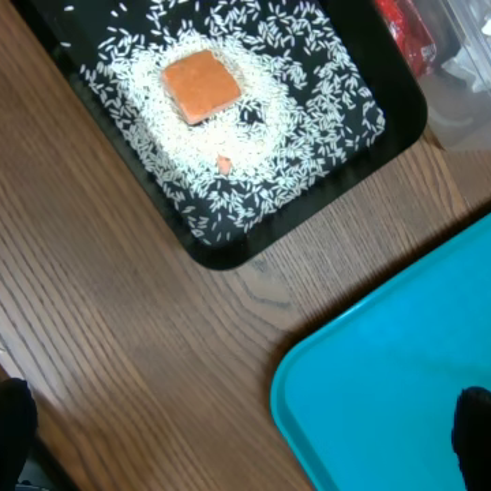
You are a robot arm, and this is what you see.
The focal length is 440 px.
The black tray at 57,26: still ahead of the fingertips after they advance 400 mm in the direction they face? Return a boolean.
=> false
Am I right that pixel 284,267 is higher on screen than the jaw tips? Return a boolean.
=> true
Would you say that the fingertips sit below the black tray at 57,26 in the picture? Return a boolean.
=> true
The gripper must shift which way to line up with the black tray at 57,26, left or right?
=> left
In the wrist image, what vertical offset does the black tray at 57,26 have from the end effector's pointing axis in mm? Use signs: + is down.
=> -75
